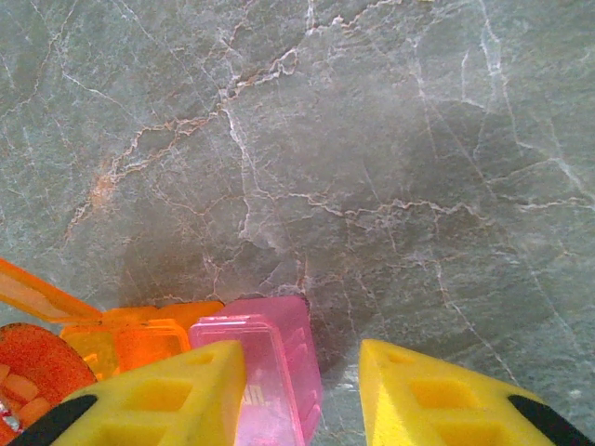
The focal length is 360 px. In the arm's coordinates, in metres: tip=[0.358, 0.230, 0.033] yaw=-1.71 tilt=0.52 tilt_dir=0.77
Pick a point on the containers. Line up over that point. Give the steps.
Containers: at (231, 326)
Where the gripper would land: (302, 356)
Offset right in the image ≈ -0.015 m
Offset up in the image ≈ 0.008 m
Image right, in the arm's axes = (cos(yaw), sin(yaw)) = (cos(-1.71), sin(-1.71)) = (-0.139, -0.990)
Image up, in the arm's axes = (-sin(yaw), cos(yaw)) = (0.990, -0.139)
Move = offset right × image right + offset up × image up = -0.015 × (-0.139, -0.990) + 0.008 × (0.990, -0.139) = (0.010, 0.014) m
Target = tip + move = (0.358, 0.230) + (0.010, 0.014) = (0.368, 0.244) m
Distance to move = √(0.010² + 0.014²) = 0.017 m
Lined up before the move (within 0.02 m)? 0.017 < 0.02, so yes
